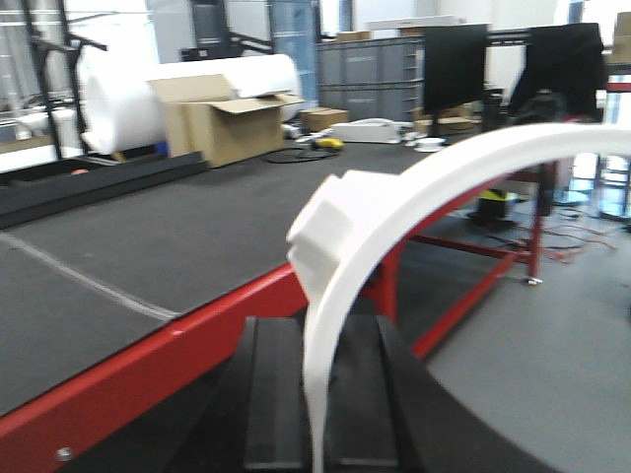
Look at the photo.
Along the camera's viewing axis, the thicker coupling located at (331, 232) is 0.103m out.
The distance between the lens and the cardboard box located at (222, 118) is 1.938m.
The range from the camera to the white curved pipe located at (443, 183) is 0.092m.
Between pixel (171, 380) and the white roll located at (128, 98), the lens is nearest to pixel (171, 380).
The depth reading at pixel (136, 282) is 0.987m.
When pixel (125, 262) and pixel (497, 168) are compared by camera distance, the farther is pixel (125, 262).
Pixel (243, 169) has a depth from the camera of 1.901m.
